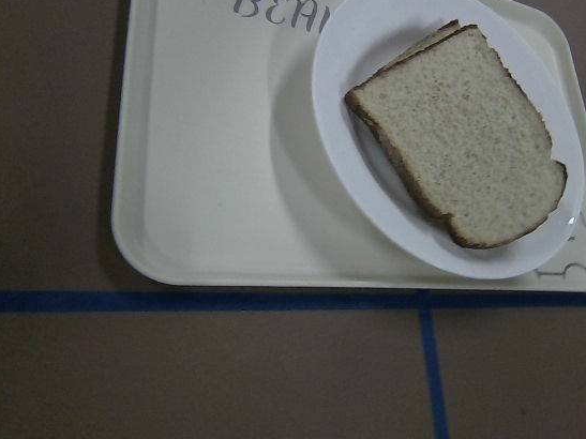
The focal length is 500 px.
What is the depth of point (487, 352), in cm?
31.6
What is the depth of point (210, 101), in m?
0.305
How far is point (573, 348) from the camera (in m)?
0.336
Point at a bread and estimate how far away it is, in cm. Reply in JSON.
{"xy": [457, 127], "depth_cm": 33.5}
